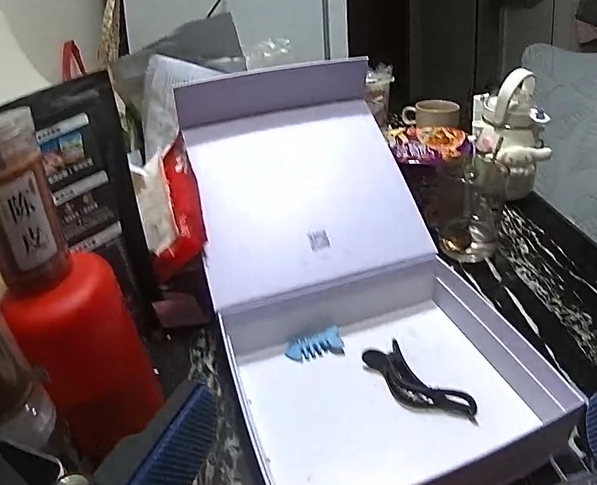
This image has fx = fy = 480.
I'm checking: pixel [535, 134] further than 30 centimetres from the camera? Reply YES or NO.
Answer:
YES
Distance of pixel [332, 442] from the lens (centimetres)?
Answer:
34.9 centimetres
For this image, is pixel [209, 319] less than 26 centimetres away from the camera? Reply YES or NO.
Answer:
NO
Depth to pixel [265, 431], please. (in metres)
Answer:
0.367 metres
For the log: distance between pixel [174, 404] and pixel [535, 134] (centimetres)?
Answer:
65.5 centimetres
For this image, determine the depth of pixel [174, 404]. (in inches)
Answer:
4.0 inches
